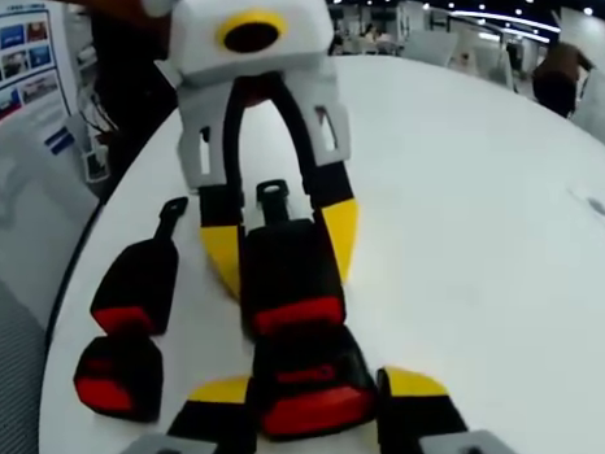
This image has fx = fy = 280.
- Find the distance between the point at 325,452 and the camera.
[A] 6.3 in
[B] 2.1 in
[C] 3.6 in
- [C] 3.6 in
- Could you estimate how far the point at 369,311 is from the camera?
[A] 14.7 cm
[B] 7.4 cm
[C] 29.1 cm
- [A] 14.7 cm
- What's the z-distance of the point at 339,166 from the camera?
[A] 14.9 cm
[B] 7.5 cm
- [A] 14.9 cm
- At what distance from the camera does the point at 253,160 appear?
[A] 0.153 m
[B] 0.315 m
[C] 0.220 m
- [B] 0.315 m
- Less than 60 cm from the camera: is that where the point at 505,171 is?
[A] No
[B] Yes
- [B] Yes
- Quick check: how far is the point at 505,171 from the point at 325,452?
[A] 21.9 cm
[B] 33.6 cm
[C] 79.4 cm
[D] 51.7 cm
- [B] 33.6 cm
